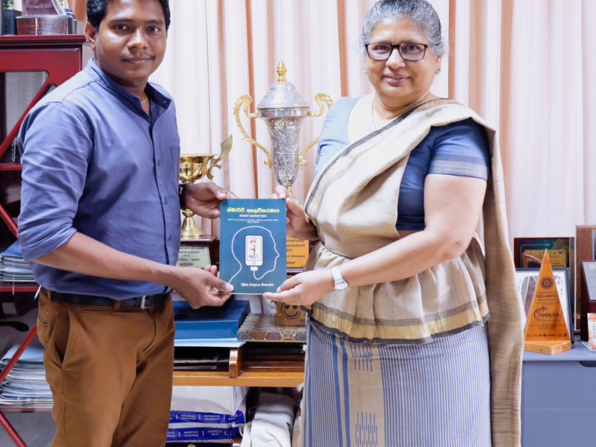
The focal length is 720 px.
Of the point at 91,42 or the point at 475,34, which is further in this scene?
the point at 475,34

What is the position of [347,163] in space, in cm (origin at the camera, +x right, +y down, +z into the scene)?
(11, -13, 161)

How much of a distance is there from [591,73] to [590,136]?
0.71ft

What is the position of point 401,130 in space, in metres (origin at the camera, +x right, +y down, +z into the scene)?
(0.22, -0.20, 1.56)

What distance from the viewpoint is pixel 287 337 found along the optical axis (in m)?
2.25

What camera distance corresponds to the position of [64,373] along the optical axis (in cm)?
161

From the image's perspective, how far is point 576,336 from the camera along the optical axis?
244cm

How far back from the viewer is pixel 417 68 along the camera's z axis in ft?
5.08

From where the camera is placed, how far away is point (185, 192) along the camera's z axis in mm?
1986

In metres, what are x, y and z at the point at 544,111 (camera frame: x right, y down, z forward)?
(0.85, -0.39, 2.55)

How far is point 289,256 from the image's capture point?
94.4 inches

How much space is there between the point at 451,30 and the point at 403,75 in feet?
3.56

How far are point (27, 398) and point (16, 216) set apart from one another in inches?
22.7

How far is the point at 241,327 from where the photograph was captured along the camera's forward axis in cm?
233

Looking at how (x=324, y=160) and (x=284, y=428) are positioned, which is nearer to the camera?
(x=324, y=160)

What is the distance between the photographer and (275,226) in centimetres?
164

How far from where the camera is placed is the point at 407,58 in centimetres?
155

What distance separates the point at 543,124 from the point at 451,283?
1173 millimetres

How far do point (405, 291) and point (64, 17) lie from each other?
4.29ft

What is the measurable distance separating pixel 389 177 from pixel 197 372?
3.34 ft
